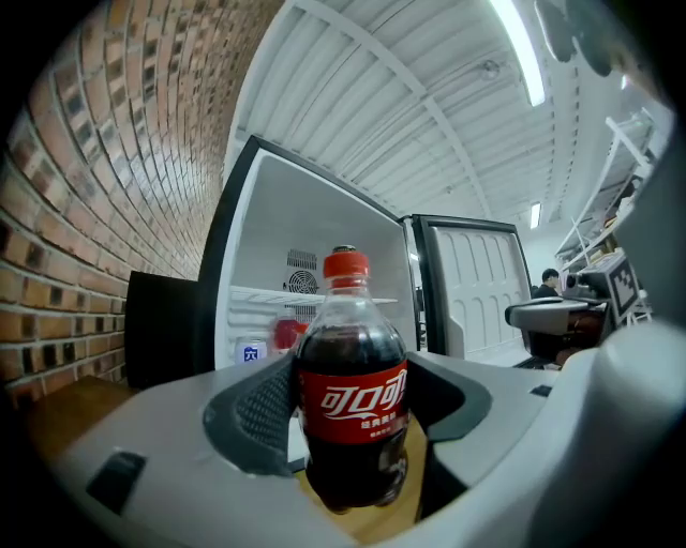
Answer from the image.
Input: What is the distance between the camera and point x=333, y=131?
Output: About 1.379 meters
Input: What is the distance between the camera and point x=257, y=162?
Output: About 0.183 meters
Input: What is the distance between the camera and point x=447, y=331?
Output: About 0.311 meters
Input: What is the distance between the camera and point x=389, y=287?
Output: About 0.417 meters
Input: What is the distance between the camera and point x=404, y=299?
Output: About 0.381 meters
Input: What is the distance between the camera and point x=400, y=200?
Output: About 2.475 meters
